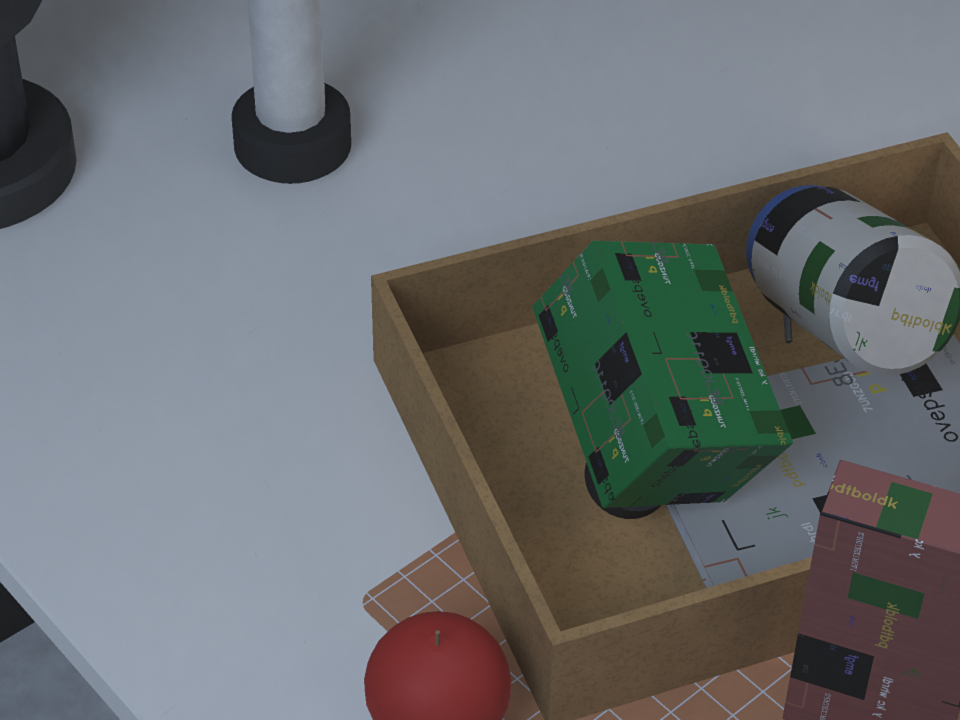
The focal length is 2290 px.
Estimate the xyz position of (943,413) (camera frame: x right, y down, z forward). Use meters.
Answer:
(0.285, 0.033, 1.408)

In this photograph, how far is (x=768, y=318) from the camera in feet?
4.865

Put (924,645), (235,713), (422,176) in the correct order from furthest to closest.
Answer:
(422,176) > (235,713) > (924,645)

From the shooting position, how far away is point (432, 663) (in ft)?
3.947

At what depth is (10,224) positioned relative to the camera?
5.038ft

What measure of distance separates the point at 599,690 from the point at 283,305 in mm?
376

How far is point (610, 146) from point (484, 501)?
1.347 ft

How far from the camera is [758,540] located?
1336 mm

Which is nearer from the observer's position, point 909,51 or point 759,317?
point 759,317

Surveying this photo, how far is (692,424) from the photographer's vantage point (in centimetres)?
126.6

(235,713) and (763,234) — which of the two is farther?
(763,234)

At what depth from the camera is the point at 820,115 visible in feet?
5.356

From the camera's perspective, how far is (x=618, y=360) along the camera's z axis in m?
1.285

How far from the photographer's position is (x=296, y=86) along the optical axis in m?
1.532

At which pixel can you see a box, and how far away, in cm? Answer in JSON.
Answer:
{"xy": [660, 374], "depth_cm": 127.4}

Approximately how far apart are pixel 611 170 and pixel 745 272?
0.135 metres

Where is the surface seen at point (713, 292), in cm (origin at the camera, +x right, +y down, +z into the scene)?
(13.6, -3.9, 133.2)

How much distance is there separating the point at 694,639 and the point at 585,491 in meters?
0.155
